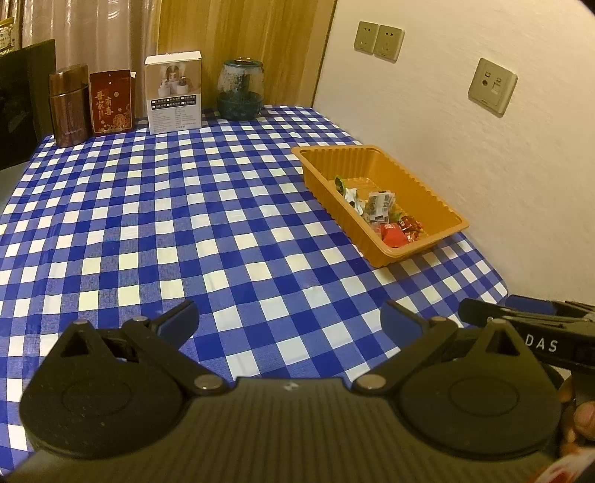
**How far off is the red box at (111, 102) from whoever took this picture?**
The red box at (111, 102) sits about 514 mm away.

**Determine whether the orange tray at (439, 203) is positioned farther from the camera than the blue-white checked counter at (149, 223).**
yes

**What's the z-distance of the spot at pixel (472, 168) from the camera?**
The camera is 445 mm from the spot at pixel (472, 168).

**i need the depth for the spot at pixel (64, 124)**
I'd say 464 mm.

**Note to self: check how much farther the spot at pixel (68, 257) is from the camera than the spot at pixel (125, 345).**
About 224 mm.

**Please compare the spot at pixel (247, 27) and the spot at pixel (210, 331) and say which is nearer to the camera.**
It looks like the spot at pixel (210, 331) is nearer.

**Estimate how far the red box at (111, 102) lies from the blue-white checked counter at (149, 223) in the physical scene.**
Estimated: 398 mm.

